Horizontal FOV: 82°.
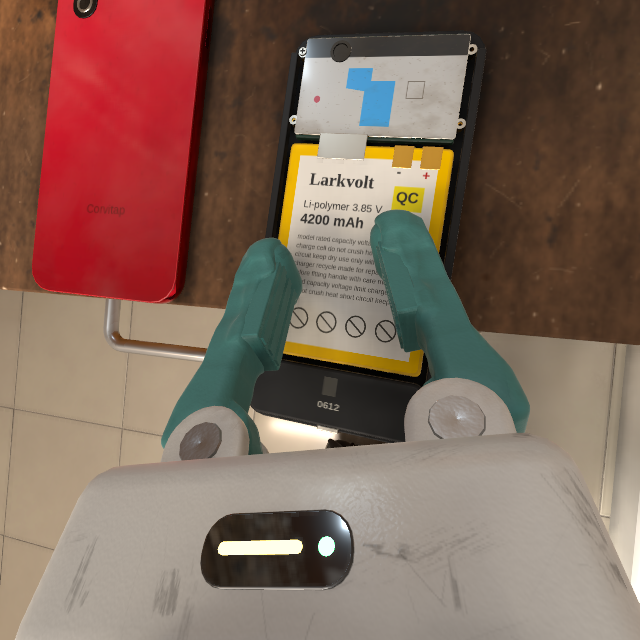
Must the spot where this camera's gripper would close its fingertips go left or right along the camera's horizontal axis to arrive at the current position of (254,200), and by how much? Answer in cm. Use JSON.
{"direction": "left", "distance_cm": 3.2}

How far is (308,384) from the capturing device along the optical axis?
0.139 meters

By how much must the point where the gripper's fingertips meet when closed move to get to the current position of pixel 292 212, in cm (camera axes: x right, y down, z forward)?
(-1.5, -2.0, 2.0)

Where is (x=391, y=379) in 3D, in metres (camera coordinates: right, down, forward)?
(0.026, 0.022, 0.134)

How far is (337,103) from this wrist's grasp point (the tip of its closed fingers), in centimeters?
6.3

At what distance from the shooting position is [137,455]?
3.426 ft

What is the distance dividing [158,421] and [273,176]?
40.96 inches

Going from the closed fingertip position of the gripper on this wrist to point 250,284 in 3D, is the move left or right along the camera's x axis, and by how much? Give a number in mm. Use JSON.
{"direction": "left", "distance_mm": 25}

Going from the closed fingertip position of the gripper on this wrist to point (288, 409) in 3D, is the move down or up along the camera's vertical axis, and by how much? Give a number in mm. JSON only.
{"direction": "down", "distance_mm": 56}

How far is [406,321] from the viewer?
0.087m

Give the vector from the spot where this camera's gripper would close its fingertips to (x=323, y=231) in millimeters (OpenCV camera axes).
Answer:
(-3, -12, 17)

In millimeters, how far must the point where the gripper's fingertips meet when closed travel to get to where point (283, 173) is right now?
48

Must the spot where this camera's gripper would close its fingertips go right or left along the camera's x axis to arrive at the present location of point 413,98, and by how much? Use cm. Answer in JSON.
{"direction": "right", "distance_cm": 2.9}

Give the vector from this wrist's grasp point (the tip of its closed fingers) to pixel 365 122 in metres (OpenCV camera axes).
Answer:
(0.012, -0.052, 0.015)

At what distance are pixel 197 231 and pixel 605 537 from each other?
159 mm

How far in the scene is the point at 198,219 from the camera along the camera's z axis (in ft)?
0.521

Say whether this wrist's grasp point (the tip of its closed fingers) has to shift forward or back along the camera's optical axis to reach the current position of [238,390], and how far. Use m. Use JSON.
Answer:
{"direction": "back", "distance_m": 0.031}

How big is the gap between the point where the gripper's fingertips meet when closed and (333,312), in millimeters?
25

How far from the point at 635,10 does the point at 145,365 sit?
112.4 centimetres

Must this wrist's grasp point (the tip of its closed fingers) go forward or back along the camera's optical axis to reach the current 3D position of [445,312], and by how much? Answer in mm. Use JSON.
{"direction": "back", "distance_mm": 39}
